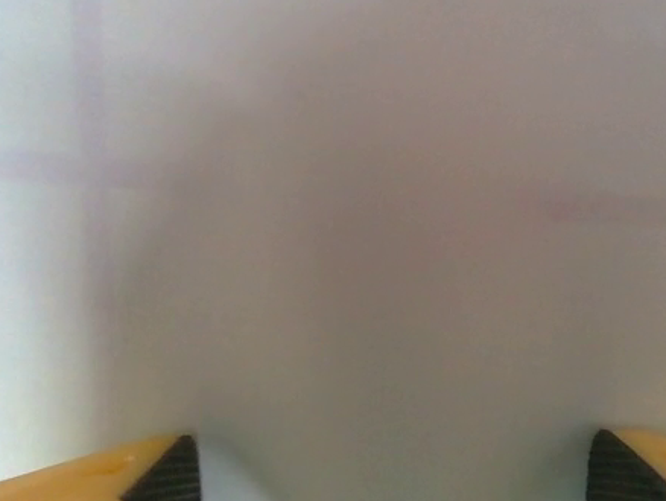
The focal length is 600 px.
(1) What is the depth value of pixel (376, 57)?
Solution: Somewhere near 7.8 centimeters.
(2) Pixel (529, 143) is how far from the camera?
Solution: About 7.9 centimeters.
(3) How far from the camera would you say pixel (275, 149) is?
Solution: The camera is 8.3 centimeters from pixel (275, 149).
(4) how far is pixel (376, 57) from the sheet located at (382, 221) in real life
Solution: 2.2 centimeters or so.
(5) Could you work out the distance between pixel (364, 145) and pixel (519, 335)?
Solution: roughly 3.5 centimeters
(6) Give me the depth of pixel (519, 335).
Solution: That's 8.6 centimeters.
